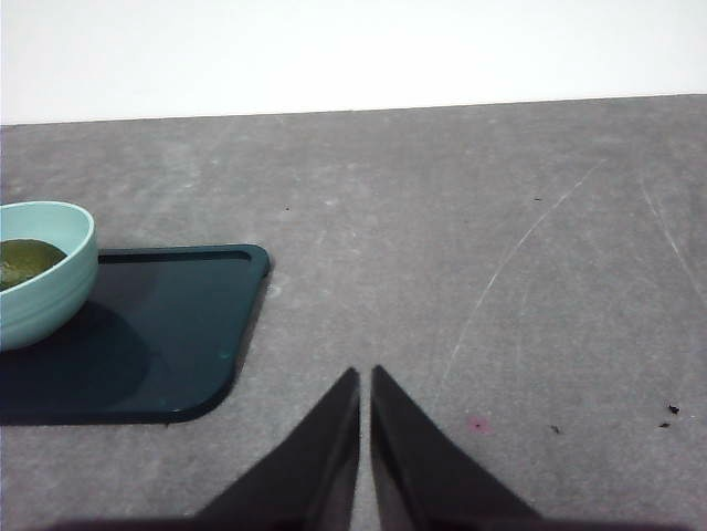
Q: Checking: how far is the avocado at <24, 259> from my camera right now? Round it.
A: 0.30 metres
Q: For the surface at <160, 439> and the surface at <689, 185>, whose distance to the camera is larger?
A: the surface at <689, 185>
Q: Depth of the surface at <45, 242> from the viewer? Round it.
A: 0.32 metres
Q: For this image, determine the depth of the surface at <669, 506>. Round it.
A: 0.21 metres
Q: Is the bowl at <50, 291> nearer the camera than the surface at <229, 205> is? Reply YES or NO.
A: YES
